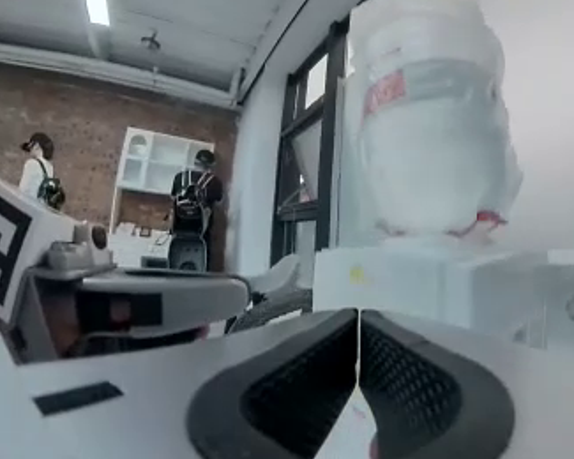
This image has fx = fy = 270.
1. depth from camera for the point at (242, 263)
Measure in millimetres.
I'd say 2508 millimetres.
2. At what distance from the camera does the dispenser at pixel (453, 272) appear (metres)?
That's 0.220 metres.
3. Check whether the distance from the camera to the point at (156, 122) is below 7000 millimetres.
Yes
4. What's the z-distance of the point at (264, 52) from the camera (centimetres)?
Somewhere near 242.4 centimetres.
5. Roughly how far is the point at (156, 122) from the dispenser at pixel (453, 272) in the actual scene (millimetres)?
Best guess: 3676 millimetres.
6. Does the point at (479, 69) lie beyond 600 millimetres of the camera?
No
